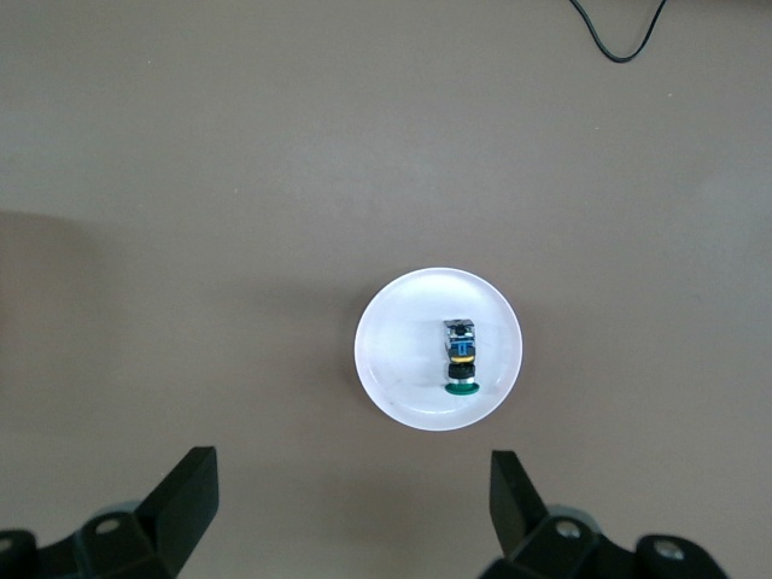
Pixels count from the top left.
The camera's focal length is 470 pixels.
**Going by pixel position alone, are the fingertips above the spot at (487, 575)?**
yes

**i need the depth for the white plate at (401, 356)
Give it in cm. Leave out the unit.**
53.0

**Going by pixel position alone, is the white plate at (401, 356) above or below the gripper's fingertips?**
above

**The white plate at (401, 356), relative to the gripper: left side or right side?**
right

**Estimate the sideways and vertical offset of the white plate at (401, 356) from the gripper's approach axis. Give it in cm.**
right by 2.8, down by 5.6

